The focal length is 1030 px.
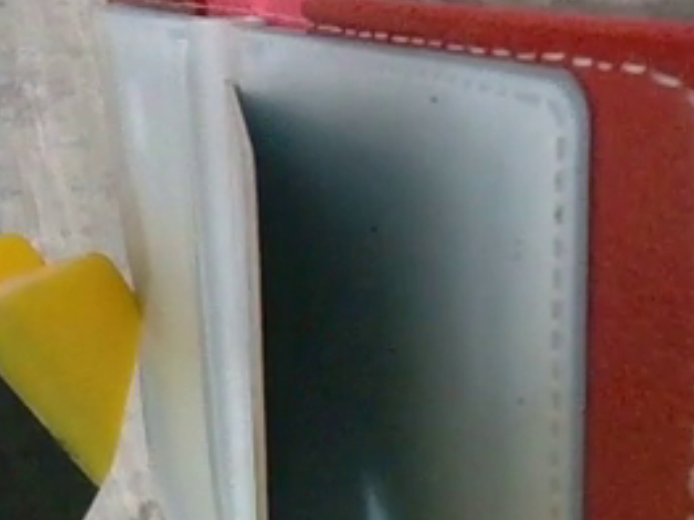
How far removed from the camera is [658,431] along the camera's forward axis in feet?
0.217

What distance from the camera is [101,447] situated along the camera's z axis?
0.162m

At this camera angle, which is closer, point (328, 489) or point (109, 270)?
point (328, 489)

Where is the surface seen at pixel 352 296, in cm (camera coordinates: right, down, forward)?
(0.0, 0.4, 10.0)

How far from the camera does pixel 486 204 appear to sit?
0.253ft

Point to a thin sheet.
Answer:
(252, 347)

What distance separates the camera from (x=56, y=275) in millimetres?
170

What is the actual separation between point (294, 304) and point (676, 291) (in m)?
0.055

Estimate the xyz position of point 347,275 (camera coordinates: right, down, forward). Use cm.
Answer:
(0.0, 0.1, 9.9)

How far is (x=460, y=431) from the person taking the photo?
86 millimetres

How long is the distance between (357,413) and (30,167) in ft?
1.106

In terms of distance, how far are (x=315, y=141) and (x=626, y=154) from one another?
1.71 inches

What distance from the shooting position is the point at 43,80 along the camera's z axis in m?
0.336

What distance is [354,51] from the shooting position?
0.092 m

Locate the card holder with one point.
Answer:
[674,347]

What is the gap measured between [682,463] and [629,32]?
26 mm

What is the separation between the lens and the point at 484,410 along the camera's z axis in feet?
0.270

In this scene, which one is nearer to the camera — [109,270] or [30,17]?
[109,270]

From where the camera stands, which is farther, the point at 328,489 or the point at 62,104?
the point at 62,104
